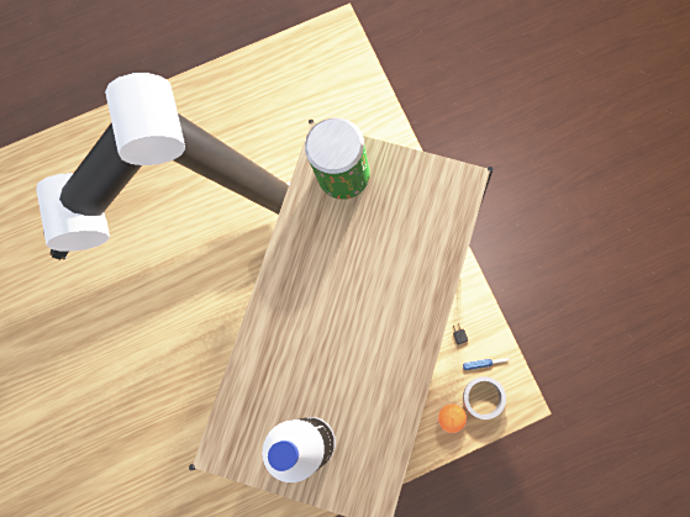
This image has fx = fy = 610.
The camera sees the can at pixel (338,158) at a depth of 2.5 ft.
The camera sees the spot at pixel (377,42) at a depth of 7.7 ft.
The camera sees the bottle at pixel (298,448) at a depth of 2.1 ft.
The camera sees the spot at pixel (519,330) at a depth of 6.7 ft.
